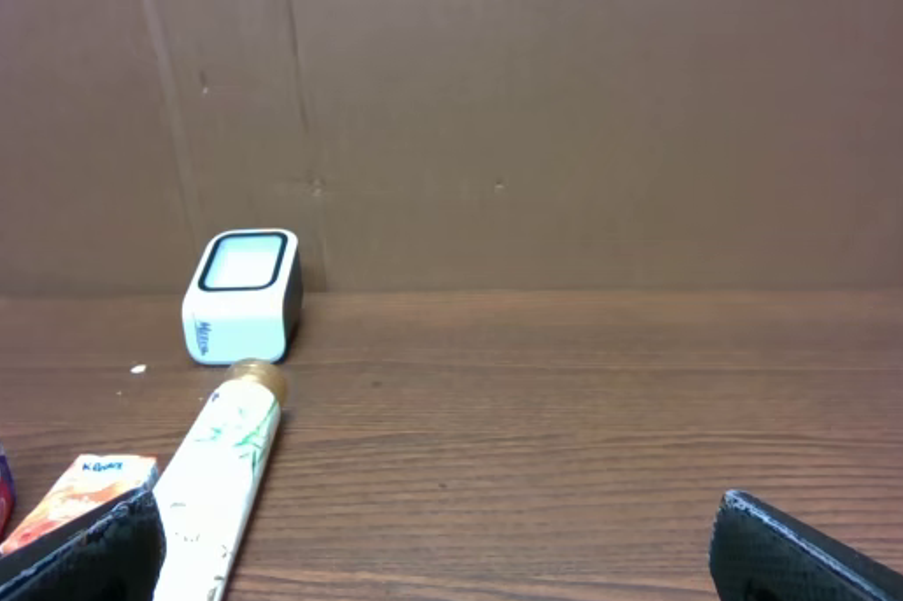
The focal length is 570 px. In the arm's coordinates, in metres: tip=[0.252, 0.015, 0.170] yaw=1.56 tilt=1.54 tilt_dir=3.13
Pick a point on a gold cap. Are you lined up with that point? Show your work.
Gold cap: at (256, 370)
Going straight down, the gripper lands: below the picture
Error right in the picture ≈ -0.140 m
Error up in the picture ≈ 0.289 m
Picture right, in the arm's axes = (cos(yaw), sin(yaw)) = (cos(1.56), sin(1.56)) = (0.011, 1.000)
Picture up, in the arm's axes = (-sin(yaw), cos(yaw)) = (-1.000, 0.011)
Move = error right · picture right + error up · picture up = -0.140 · (0.011, 1.000) + 0.289 · (-1.000, 0.011) = (-0.291, -0.137) m
New position = tip + move = (0.252, 0.015) + (-0.291, -0.137) = (-0.039, -0.122) m
Distance to move = √((-0.291)² + (-0.137)²) = 0.322 m
Lined up (within 0.02 m)? 0.322 ≥ 0.02, so no
